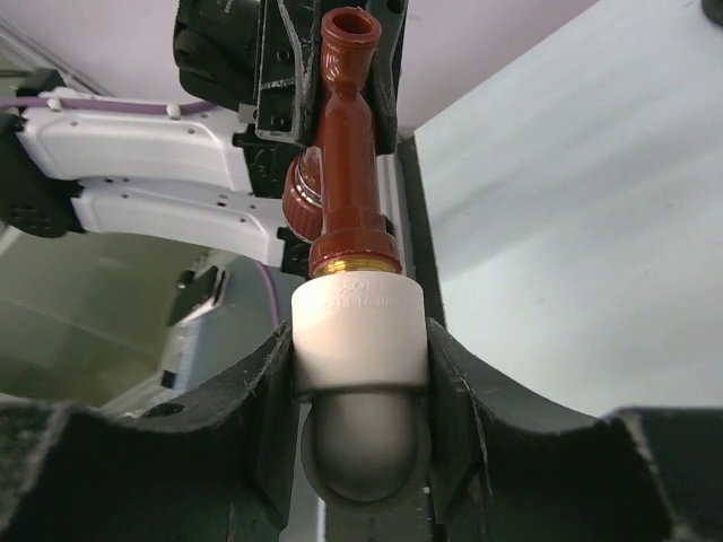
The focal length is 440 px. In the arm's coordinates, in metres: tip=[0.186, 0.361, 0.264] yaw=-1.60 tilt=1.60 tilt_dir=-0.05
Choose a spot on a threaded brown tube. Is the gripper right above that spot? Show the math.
Threaded brown tube: at (353, 232)
Going straight down, the gripper lands at: (600, 488)
Error right in the picture ≈ 0.020 m (measured parallel to the ground, though from here the point appears left of the landing spot)
Error up in the picture ≈ 0.008 m
Picture right, in the arm's axes = (cos(yaw), sin(yaw)) = (cos(-1.60), sin(-1.60)) = (-0.029, -1.000)
Picture up, in the arm's axes = (-sin(yaw), cos(yaw)) = (1.000, -0.029)
Move = error right * picture right + error up * picture up = 0.020 * (-0.029, -1.000) + 0.008 * (1.000, -0.029) = (0.007, -0.020) m
New position = tip + move = (0.186, 0.361) + (0.007, -0.020) = (0.193, 0.341) m
Distance to move = sqrt(0.007^2 + (-0.020)^2) = 0.021 m
Lined up (within 0.02 m)? 0.021 >= 0.02, so no
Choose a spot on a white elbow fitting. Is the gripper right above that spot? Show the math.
White elbow fitting: at (359, 328)
Going straight down, the gripper lands at: (600, 488)
Error right in the picture ≈ 0.019 m (measured parallel to the ground, though from here the point appears left of the landing spot)
Error up in the picture ≈ -0.022 m (measured parallel to the ground, though from here the point appears above the landing spot)
Picture right, in the arm's axes = (cos(yaw), sin(yaw)) = (cos(-1.60), sin(-1.60)) = (-0.029, -1.000)
Picture up, in the arm's axes = (-sin(yaw), cos(yaw)) = (1.000, -0.029)
Move = error right * picture right + error up * picture up = 0.019 * (-0.029, -1.000) + (-0.022) * (1.000, -0.029) = (-0.023, -0.018) m
New position = tip + move = (0.186, 0.361) + (-0.023, -0.018) = (0.163, 0.343) m
Distance to move = sqrt((-0.023)^2 + (-0.018)^2) = 0.029 m
Lined up (within 0.02 m)? 0.029 >= 0.02, so no
